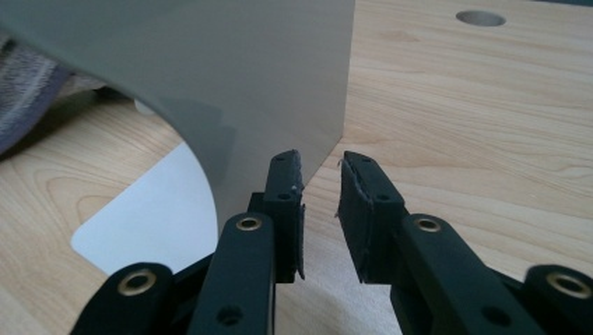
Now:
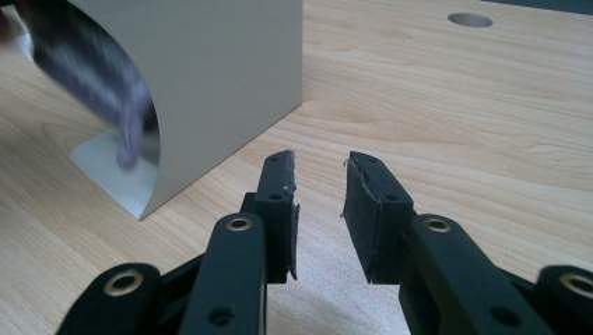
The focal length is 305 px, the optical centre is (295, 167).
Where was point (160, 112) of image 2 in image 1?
moved
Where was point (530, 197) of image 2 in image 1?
[568, 235]
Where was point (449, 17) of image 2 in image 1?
[457, 15]
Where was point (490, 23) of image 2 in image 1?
[502, 21]
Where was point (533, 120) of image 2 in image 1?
[561, 136]
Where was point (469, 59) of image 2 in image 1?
[482, 64]
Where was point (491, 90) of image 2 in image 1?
[510, 100]
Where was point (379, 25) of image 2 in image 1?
[383, 27]
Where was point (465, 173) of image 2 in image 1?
[488, 206]
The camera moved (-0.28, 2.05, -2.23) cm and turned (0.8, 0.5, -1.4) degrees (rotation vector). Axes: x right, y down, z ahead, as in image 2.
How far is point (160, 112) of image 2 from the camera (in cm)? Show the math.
In image 1: it moved, so can't triangulate
Estimated depth ≈ 14.1 cm
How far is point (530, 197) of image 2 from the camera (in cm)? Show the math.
In image 1: (568, 235)
Lens distortion: small
Without the rotation = (568, 235) rotated by (-0.8, -0.5, 1.4) degrees = (562, 246)
Parallax in y = 246 - 197 = 49 px
Pixels from centre = 246 - 167 = 79 px
Depth = (focal length · move down - pixels from centre · move ahead) / parallax = (305 · 2.05 - 79 · (-2.23)) / 49 = (625.25 - (-176.17)) / 49 = 801.42 / 49 = 16.4 cm
